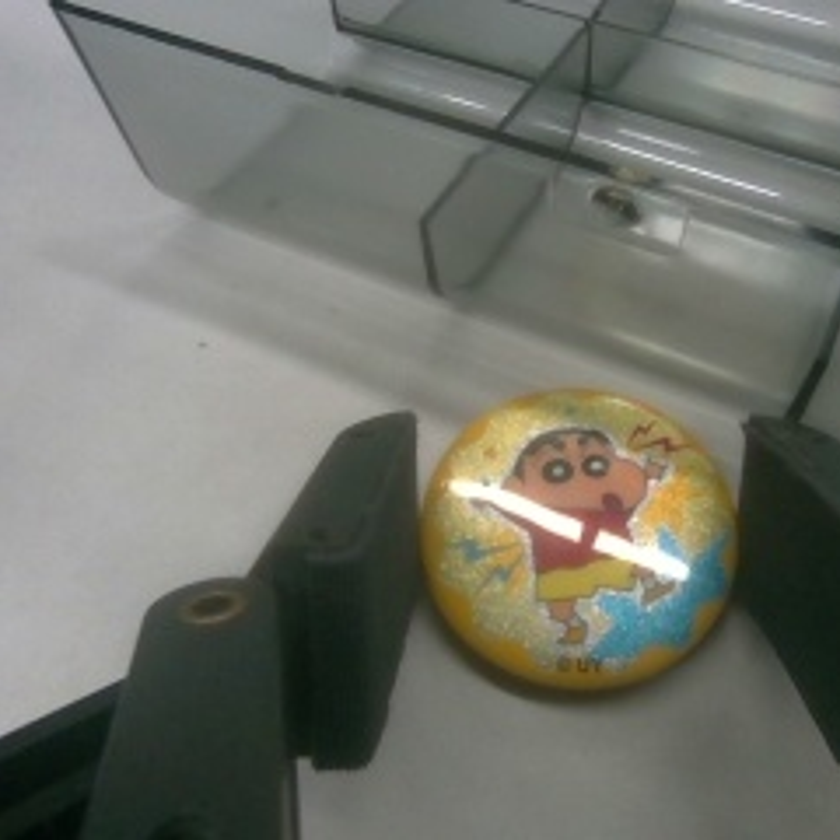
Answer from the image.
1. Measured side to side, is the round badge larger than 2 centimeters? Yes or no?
Yes.
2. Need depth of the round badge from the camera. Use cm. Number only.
8.8
